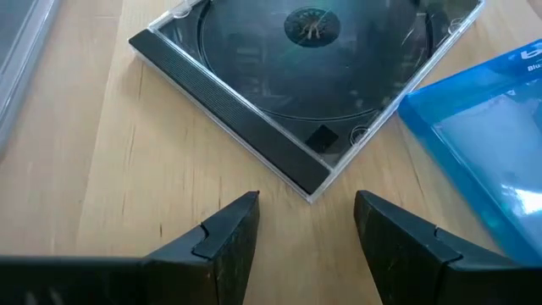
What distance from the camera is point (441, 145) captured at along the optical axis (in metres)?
0.110

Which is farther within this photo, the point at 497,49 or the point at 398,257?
the point at 497,49

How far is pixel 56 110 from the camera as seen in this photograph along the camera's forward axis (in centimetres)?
12.5

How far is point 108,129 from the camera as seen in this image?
0.399 feet

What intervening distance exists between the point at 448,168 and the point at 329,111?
0.176ft

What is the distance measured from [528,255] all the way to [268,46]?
0.444ft

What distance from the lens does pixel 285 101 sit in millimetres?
124

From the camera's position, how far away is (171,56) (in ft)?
0.432

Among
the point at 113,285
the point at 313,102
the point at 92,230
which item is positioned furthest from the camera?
the point at 313,102

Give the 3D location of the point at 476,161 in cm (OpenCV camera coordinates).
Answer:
(8.4, 0.2, 11.3)

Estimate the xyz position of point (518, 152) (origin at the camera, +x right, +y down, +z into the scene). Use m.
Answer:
(0.104, -0.001, 0.115)

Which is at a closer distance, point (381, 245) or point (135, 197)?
point (381, 245)

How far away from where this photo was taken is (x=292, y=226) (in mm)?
105

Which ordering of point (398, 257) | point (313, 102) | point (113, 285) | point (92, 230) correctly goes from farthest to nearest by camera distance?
point (313, 102), point (92, 230), point (398, 257), point (113, 285)

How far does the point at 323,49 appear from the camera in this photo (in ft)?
0.449

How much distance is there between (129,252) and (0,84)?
4.07 inches

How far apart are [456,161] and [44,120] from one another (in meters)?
0.177

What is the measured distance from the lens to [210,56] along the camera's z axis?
0.134 meters

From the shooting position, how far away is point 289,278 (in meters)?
0.097

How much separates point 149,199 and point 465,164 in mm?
125

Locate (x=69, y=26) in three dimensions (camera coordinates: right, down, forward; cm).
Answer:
(-11.1, -7.0, 14.7)

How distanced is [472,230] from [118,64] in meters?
0.174

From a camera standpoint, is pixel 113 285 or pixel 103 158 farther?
pixel 103 158
